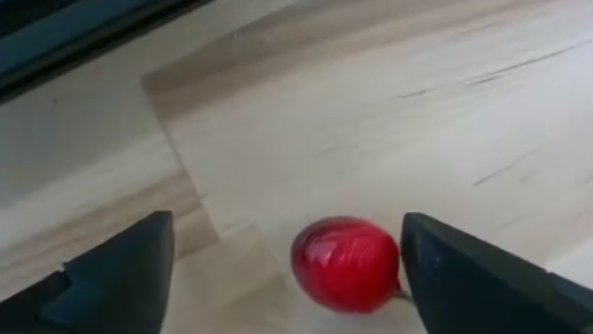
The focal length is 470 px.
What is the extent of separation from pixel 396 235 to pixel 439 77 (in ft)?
0.137

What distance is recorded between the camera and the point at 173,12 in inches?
4.28

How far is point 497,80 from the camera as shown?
125 millimetres

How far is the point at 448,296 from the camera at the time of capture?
9.0cm

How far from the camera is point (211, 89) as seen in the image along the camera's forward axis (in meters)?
0.113

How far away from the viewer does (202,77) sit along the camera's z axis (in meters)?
0.113

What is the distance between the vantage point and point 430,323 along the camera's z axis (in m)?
0.098

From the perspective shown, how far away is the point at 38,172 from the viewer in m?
0.108

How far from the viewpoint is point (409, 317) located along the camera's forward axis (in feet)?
0.412

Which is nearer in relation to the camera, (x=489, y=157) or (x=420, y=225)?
(x=420, y=225)

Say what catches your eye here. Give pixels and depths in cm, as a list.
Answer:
- small red berry (345,265): 10.2 cm
- black frame rail (70,16): 9.1 cm

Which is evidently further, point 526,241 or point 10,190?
point 526,241

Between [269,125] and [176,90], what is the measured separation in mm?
24

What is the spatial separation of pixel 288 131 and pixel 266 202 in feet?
0.061

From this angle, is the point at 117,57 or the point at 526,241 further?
the point at 526,241

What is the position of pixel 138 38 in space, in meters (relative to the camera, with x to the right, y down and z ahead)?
(-0.038, -0.031, 0.110)

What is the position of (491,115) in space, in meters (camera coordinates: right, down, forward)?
(0.049, -0.013, 0.125)
